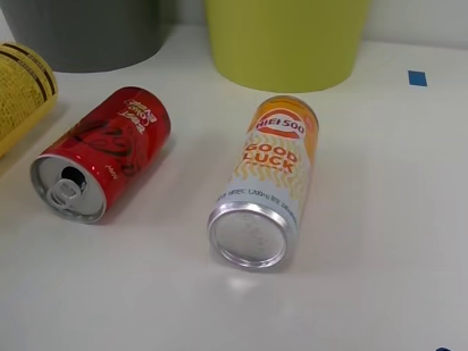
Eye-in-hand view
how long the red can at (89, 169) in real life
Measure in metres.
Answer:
0.110m
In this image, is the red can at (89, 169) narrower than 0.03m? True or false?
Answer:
false
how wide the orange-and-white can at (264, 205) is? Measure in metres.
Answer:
0.047m
